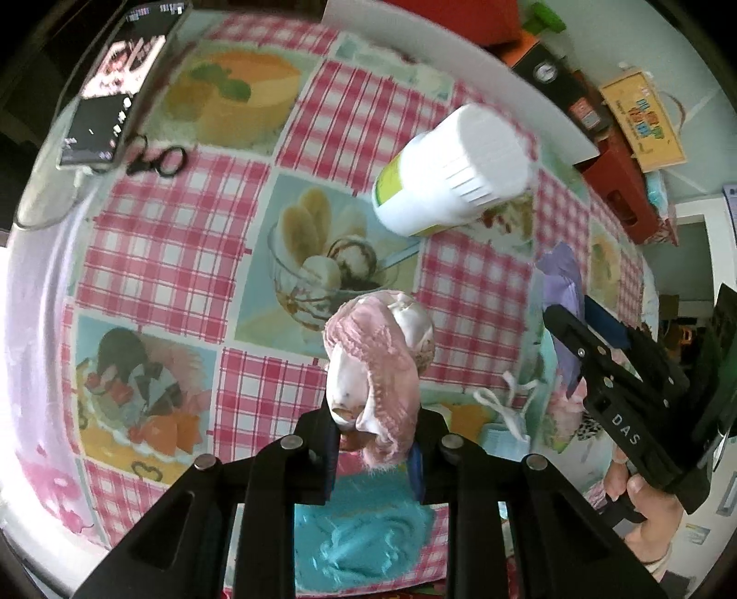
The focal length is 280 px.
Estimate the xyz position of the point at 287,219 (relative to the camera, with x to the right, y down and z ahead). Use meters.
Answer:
(-0.051, -0.063, 0.170)

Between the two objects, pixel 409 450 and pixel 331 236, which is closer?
pixel 409 450

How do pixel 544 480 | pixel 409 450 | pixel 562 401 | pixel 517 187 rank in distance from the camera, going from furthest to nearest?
pixel 562 401 > pixel 517 187 > pixel 409 450 > pixel 544 480

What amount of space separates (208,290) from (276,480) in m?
0.135

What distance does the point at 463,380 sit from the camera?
8.50 inches

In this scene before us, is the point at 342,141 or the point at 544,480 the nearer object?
the point at 544,480

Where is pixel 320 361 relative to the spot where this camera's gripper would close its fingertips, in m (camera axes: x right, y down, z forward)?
(-0.030, -0.006, 0.050)

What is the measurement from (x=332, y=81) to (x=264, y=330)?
0.201m

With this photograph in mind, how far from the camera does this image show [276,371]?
172mm

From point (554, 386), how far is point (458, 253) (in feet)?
0.504

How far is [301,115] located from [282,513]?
226 mm

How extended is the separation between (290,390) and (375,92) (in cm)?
24.1

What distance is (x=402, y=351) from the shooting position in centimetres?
9.2

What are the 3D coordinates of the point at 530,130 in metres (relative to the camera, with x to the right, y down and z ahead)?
(0.192, -0.219, 0.237)

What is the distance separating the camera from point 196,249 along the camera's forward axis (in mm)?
151

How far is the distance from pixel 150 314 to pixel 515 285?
0.289 m

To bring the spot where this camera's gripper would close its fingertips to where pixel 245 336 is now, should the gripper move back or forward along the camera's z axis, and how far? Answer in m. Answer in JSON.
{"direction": "forward", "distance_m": 0.035}

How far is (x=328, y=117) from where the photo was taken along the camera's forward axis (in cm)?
17.2

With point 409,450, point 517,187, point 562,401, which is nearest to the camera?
point 409,450

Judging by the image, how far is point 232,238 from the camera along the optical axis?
158mm

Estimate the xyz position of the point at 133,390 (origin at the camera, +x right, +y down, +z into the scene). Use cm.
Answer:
(-15.5, 4.8, 13.5)

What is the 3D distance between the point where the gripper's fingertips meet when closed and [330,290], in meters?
0.077

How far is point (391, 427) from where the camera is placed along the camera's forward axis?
0.275 feet

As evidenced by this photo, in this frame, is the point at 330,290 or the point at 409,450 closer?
the point at 409,450

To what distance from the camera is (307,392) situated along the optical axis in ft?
0.587

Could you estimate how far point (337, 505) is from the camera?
104mm

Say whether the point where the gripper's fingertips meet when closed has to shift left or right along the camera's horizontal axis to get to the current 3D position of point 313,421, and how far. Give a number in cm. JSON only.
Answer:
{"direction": "left", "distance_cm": 1.8}
